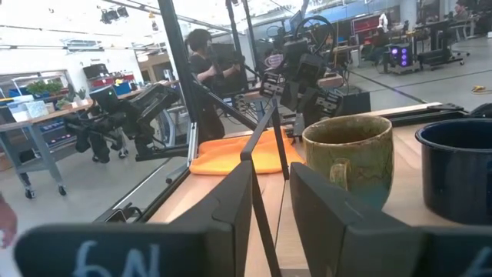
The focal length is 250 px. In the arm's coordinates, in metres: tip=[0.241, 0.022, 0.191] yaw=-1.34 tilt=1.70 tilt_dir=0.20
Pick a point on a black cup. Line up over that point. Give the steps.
Black cup: at (455, 141)
Where the gripper would land: below the picture
Error right in the picture ~ 0.235 m
Error up in the picture ~ 0.192 m
Picture right, in the arm's axes = (cos(yaw), sin(yaw)) = (cos(-1.34), sin(-1.34)) = (0.229, -0.973)
Picture up, in the arm's axes = (-sin(yaw), cos(yaw)) = (0.973, 0.229)
Move = error right * picture right + error up * picture up = 0.235 * (0.229, -0.973) + 0.192 * (0.973, 0.229) = (0.241, -0.185) m
New position = tip + move = (0.241, 0.022) + (0.241, -0.185) = (0.482, -0.163) m
Length of the move = sqrt(0.241**2 + (-0.185)**2) = 0.304 m
Already lined up (within 0.02 m)? 0.304 >= 0.02, so no
